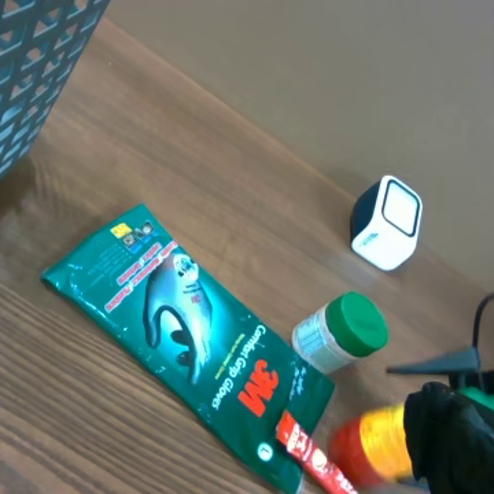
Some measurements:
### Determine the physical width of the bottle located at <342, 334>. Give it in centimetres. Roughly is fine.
6 centimetres.

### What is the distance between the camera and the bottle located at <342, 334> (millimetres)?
444 millimetres.

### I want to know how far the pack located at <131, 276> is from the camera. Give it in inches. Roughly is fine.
16 inches.

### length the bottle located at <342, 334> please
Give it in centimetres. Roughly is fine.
9 centimetres.

